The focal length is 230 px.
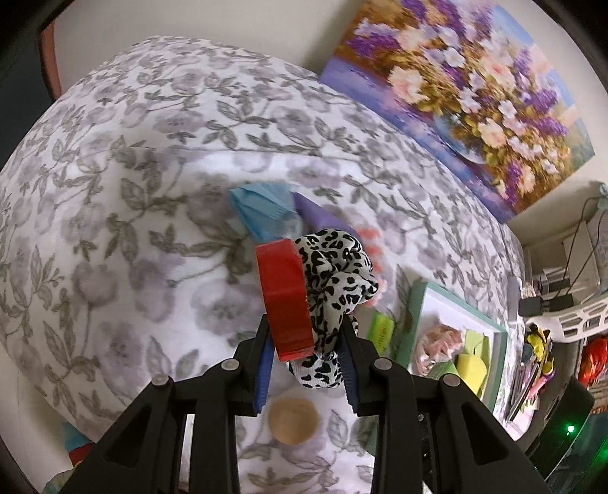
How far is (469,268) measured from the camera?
35.8 centimetres

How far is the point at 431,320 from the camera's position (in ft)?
0.948

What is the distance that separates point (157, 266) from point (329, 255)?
17.6cm

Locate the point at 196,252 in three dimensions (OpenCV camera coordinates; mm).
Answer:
(-108, -9, 218)

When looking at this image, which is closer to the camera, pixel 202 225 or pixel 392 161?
pixel 202 225

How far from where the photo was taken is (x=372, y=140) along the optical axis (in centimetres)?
35.7

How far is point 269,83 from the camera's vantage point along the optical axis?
32.3 centimetres

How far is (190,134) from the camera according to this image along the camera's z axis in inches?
9.80

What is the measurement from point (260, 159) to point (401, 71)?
330 mm

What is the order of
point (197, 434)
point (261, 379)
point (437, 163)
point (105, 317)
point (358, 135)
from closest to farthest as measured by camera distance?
1. point (197, 434)
2. point (261, 379)
3. point (105, 317)
4. point (358, 135)
5. point (437, 163)

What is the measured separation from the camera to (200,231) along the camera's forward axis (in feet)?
0.735

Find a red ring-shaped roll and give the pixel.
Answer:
(284, 300)

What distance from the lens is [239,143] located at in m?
0.269

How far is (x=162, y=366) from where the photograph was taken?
0.176 m

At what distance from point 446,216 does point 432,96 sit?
0.241m

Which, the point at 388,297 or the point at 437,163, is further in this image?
the point at 437,163

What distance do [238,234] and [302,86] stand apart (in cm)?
32.4

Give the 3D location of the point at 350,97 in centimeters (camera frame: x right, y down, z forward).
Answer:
(9.7, -32.9, 38.0)

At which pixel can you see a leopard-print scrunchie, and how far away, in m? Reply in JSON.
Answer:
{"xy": [338, 273], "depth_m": 0.117}
